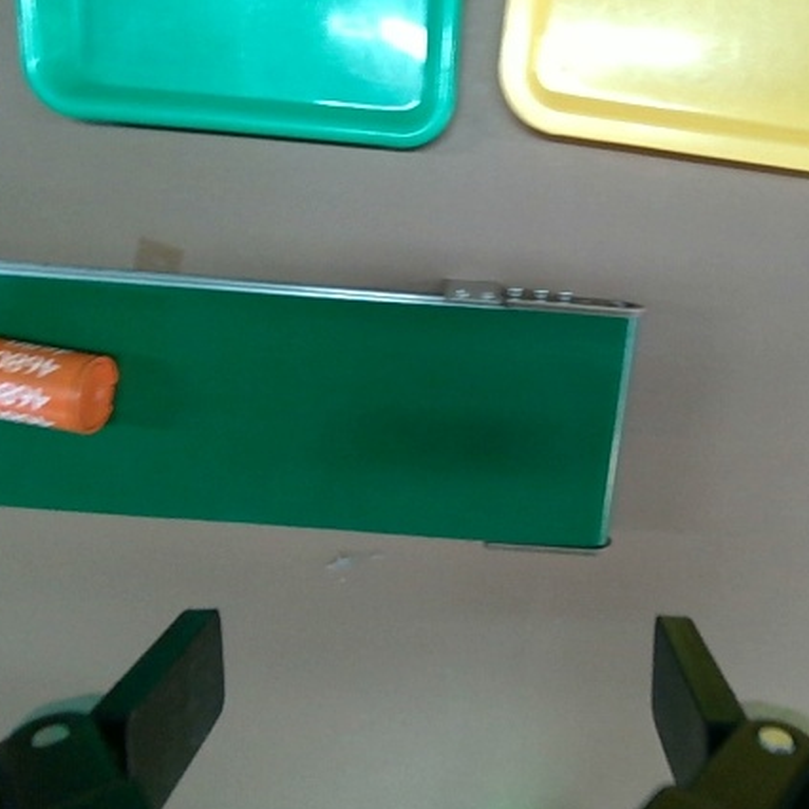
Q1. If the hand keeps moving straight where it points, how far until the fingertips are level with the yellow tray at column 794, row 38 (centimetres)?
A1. 30.5

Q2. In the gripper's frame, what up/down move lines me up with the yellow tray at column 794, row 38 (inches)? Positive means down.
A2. -8.8

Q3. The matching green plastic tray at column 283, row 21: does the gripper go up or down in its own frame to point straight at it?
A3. up

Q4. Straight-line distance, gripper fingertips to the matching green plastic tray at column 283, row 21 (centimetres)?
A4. 40.0

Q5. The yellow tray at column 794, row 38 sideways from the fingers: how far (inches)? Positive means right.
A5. 7.7

